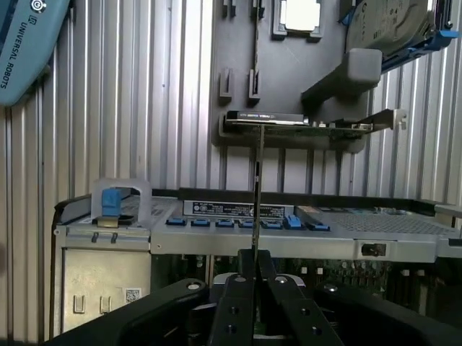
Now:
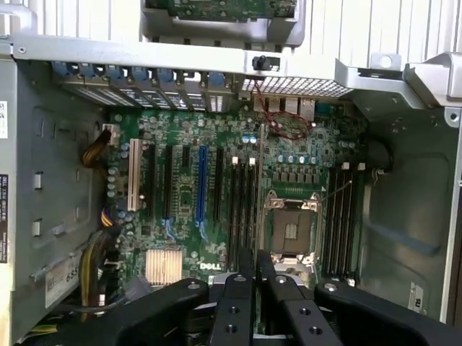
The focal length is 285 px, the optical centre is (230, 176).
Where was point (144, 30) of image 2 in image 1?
[213, 140]
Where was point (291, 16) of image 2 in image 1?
[358, 136]
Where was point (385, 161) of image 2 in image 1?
[445, 273]
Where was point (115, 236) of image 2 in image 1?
out of view
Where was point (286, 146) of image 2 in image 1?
hidden
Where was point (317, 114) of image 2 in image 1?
hidden
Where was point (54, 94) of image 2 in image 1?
hidden
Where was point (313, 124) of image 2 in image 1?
hidden
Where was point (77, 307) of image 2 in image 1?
out of view
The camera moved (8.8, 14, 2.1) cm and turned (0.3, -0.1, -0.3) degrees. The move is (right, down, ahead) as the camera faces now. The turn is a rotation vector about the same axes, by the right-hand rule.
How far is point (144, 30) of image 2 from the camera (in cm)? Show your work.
Same point in image 1: (213, 140)
Lens distortion: small
With the camera's turn undone = (213, 140) rotated by (-0.3, 0.1, 0.3) degrees = (214, 141)
Parallax in y = 141 − 30 = 111 px
Pixels from centre = 141 − 176 = -35 px
Depth = (focal length × move down − pixels from centre × move ahead) / parallax = (285 × 14 − (-35) × 2.1) / 111 = (3990 − (-73.5)) / 111 = 4063.5 / 111 = 36.6 cm
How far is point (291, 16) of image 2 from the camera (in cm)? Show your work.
Same point in image 1: (358, 136)
Lens distortion: small
With the camera's turn undone = (358, 136) rotated by (-0.3, 0.1, 0.3) degrees = (359, 138)
Parallax in y = 138 − 16 = 122 px
Pixels from centre = 138 − 176 = -38 px
Depth = (focal length × move down − pixels from centre × move ahead) / parallax = (285 × 14 − (-38) × 2.1) / 122 = (3990 − (-79.8)) / 122 = 4069.8 / 122 = 33.4 cm
